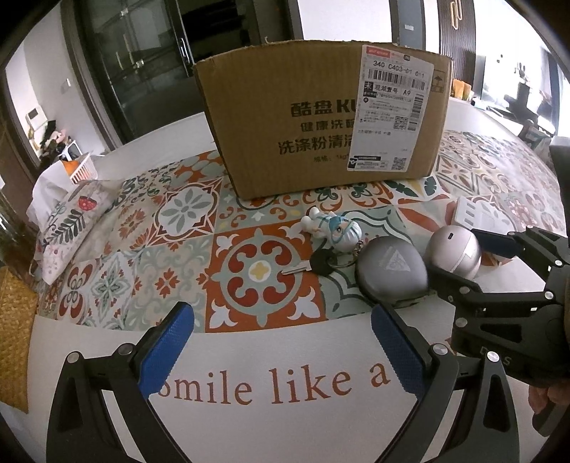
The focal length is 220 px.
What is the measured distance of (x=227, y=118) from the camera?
0.513 ft

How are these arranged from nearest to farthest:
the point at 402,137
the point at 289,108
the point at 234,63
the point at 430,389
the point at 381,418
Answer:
the point at 430,389, the point at 381,418, the point at 234,63, the point at 289,108, the point at 402,137

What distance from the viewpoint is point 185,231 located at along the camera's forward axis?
0.742ft

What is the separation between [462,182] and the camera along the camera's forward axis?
0.705ft

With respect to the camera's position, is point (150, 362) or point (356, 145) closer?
point (150, 362)

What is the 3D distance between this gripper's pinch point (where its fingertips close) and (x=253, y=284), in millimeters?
50

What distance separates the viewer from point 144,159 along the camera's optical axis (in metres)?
0.394

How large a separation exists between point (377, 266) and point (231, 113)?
0.162m

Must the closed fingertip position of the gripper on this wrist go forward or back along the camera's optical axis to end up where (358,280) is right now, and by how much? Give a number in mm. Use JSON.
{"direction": "forward", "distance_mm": 21}

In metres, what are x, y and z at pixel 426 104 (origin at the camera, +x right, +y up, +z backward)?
(0.137, 0.131, -0.144)

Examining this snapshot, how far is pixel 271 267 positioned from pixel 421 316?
0.129 metres

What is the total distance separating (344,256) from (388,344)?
9.6 centimetres

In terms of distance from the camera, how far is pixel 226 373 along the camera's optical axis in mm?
134

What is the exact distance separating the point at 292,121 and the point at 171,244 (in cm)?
17.5

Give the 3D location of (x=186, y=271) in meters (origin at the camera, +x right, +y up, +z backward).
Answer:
(-0.091, -0.028, -0.193)

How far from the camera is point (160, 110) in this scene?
1245mm

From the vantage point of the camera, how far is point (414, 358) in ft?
0.207

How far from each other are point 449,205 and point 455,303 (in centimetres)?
14.8

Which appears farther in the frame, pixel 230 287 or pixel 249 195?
pixel 249 195

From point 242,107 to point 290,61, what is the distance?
5.4 centimetres

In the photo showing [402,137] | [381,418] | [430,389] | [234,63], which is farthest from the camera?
[402,137]

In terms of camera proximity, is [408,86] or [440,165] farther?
[440,165]

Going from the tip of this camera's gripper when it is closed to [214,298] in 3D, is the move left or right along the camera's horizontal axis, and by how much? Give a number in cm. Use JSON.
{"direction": "left", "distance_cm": 5.6}

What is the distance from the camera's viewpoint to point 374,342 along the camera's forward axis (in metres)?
0.132

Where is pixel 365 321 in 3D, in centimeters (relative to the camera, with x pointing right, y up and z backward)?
(6.0, -5.8, -14.3)

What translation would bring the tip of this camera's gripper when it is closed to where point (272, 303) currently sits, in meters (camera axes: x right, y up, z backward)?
(-0.007, -0.012, -0.033)

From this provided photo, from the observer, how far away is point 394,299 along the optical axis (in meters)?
0.128
